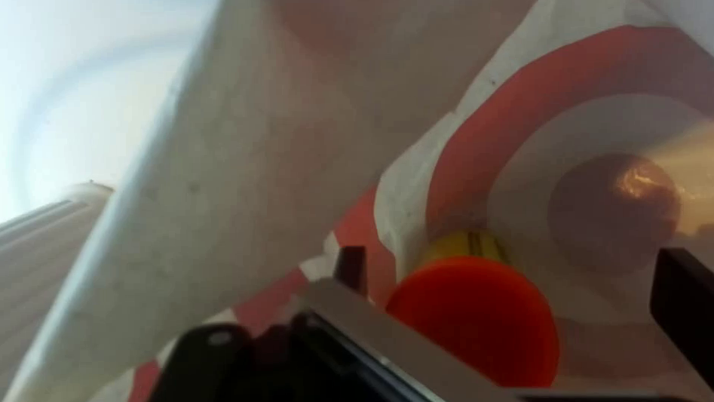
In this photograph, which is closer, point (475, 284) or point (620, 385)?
point (475, 284)

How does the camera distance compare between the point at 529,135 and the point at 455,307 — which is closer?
the point at 455,307

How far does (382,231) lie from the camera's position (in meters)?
0.21

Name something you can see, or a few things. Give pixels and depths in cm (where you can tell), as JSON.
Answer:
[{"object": "round red-orange cap", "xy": [484, 323], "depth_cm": 15.0}, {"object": "thin white bag", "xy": [240, 142]}]

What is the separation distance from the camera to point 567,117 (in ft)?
0.60

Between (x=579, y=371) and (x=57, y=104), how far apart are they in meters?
0.23

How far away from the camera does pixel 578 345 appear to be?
0.674ft

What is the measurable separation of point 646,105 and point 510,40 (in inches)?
2.04

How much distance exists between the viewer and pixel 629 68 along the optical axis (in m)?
0.18

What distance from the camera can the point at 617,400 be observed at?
9.0 centimetres

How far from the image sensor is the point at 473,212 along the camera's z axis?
0.20m

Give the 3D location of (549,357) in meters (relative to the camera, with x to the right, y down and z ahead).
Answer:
(0.052, 0.042, 0.147)

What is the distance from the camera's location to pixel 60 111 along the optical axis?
8.92 inches

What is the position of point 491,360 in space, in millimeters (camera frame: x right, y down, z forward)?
(37, 44, 149)

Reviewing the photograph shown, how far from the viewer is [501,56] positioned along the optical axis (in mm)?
180

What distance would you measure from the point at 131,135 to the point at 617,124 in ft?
0.59

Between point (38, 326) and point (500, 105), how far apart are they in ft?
0.53
